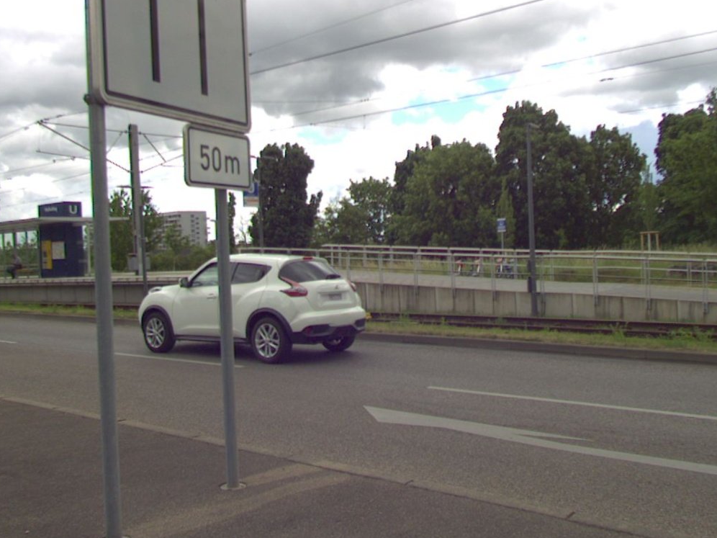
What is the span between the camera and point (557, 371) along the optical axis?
29.9 ft

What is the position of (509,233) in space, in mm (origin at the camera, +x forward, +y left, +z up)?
(38564, -8096, 1834)

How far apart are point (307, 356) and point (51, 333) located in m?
8.65

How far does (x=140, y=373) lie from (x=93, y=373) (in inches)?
24.0

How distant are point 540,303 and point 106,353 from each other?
420 inches

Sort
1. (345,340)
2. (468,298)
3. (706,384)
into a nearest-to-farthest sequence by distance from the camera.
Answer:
1. (706,384)
2. (345,340)
3. (468,298)

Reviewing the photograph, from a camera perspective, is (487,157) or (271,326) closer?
(271,326)

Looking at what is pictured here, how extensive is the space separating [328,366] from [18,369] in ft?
15.2

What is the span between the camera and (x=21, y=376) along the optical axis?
9.71 meters

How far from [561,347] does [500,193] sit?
112ft

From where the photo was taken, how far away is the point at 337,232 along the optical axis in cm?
4457

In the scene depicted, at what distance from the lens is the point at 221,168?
13.6 feet

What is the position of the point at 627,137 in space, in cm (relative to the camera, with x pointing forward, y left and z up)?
(4727, -1772, 842)

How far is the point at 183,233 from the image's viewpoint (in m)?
51.3

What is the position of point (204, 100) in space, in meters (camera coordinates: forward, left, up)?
(3.95, 0.86, 0.91)

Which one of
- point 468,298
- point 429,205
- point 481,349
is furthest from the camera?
point 429,205

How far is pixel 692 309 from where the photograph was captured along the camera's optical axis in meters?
15.9

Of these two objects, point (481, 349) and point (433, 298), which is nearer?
point (481, 349)

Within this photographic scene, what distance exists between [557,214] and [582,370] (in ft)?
115

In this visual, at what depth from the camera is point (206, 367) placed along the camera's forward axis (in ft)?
33.4

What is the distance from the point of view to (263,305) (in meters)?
10.2

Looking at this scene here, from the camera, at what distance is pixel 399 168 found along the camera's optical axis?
168 ft

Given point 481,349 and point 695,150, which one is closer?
point 481,349
